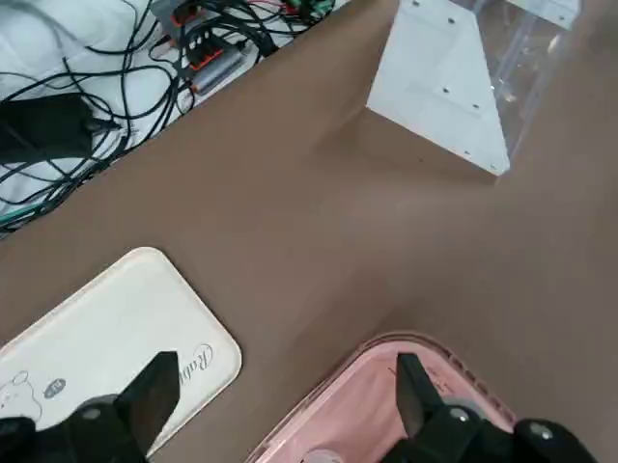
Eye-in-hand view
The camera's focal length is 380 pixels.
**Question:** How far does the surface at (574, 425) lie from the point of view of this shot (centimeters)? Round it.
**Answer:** 49cm

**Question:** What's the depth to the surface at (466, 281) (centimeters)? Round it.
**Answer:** 53cm

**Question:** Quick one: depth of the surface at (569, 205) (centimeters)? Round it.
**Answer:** 58cm

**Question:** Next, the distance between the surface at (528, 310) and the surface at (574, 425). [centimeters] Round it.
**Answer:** 15cm

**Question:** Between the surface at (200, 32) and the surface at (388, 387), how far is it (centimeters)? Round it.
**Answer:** 60cm

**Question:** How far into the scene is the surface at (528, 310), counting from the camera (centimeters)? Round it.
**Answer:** 53cm

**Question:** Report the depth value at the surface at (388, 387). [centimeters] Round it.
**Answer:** 48cm

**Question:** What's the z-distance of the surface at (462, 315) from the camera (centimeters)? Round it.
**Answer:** 52cm

